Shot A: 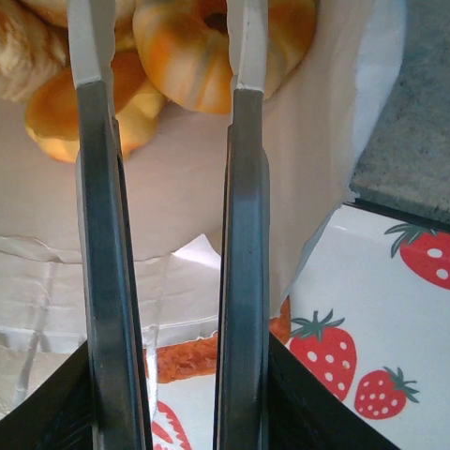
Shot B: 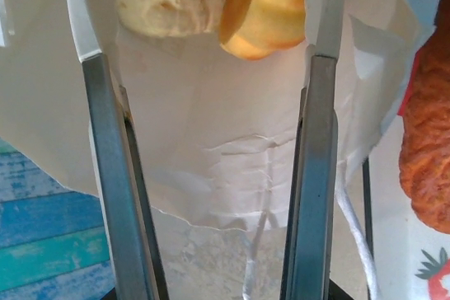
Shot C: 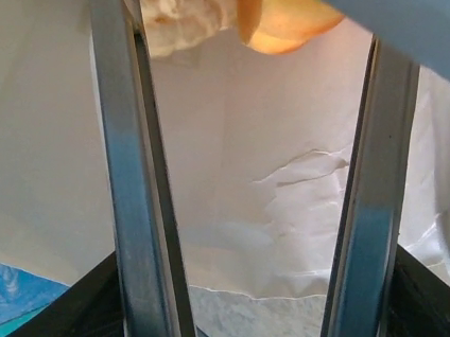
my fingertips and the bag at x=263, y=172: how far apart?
Approximately 16 cm.

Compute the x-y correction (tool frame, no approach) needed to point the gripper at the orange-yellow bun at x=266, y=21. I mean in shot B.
Roughly 2 cm to the right and 7 cm up.

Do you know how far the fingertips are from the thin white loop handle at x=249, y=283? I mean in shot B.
Looks like 27 cm.

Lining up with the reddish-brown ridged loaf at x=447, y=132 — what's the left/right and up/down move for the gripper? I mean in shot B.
I'd say 11 cm to the right and 2 cm up.

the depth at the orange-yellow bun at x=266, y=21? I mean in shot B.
Somewhere near 18 cm.

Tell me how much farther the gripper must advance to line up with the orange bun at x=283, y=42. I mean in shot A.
About 12 cm along the axis.

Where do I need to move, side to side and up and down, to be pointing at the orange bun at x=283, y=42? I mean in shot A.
Needs 5 cm to the right and 7 cm up to point at the orange bun at x=283, y=42.

